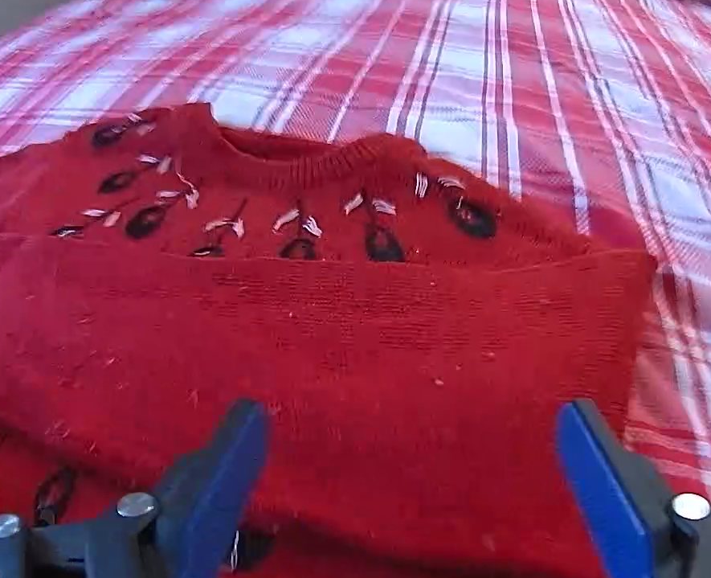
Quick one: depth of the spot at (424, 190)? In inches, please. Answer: Along the camera's viewing axis, the spot at (424, 190) is 10.5 inches out.
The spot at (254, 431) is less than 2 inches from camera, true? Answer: No.
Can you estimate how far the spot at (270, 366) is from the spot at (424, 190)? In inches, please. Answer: Taking depth into account, the spot at (424, 190) and the spot at (270, 366) are 5.4 inches apart.
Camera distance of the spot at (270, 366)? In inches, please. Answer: The camera sees the spot at (270, 366) at a depth of 7.2 inches.
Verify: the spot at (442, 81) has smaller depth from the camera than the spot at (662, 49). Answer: Yes.
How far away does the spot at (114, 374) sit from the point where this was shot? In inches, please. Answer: In this image, the depth of the spot at (114, 374) is roughly 7.1 inches.
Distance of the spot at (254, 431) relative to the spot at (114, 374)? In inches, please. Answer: The direct distance between the spot at (114, 374) and the spot at (254, 431) works out to 4.3 inches.
